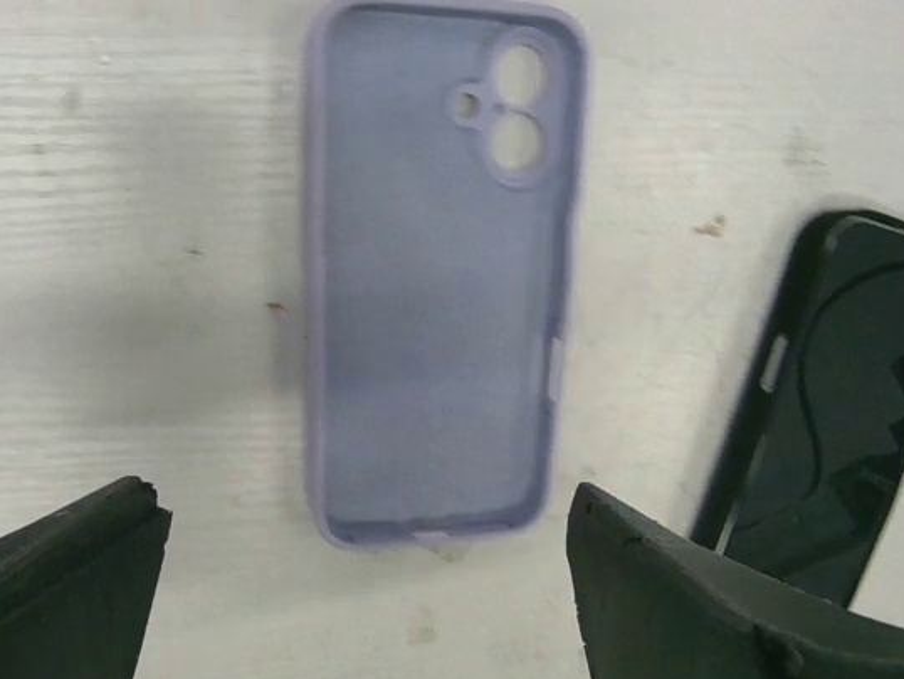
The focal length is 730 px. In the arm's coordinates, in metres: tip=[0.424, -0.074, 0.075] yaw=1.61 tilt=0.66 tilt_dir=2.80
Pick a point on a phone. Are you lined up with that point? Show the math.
Phone: at (879, 278)
Spot straight below the gripper: (304, 408)
Gap right in the picture ≈ 0.191 m
Gap up in the picture ≈ 0.036 m
Picture right, in the arm's axes = (cos(yaw), sin(yaw)) = (cos(1.61), sin(1.61)) = (-0.039, 0.999)
Picture up, in the arm's axes = (-sin(yaw), cos(yaw)) = (-0.999, -0.039)
Move = gap right × picture right + gap up × picture up = 0.191 × (-0.039, 0.999) + 0.036 × (-0.999, -0.039) = (-0.043, 0.189) m
New position = tip + move = (0.424, -0.074) + (-0.043, 0.189) = (0.381, 0.115) m
Distance to move = √((-0.043)² + 0.189²) = 0.194 m
Lined up (within 0.02 m)? 0.194 ≥ 0.02, so no
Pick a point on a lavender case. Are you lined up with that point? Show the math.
Lavender case: at (434, 219)
Spot straight below the gripper: (304, 408)
Gap right in the picture ≈ 0.037 m
Gap up in the picture ≈ 0.054 m
Picture right, in the arm's axes = (cos(yaw), sin(yaw)) = (cos(1.61), sin(1.61)) = (-0.039, 0.999)
Picture up, in the arm's axes = (-sin(yaw), cos(yaw)) = (-0.999, -0.039)
Move = gap right × picture right + gap up × picture up = 0.037 × (-0.039, 0.999) + 0.054 × (-0.999, -0.039) = (-0.055, 0.035) m
New position = tip + move = (0.424, -0.074) + (-0.055, 0.035) = (0.369, -0.039) m
Distance to move = √((-0.055)² + 0.035²) = 0.065 m
Lined up (within 0.02 m)? 0.065 ≥ 0.02, so no
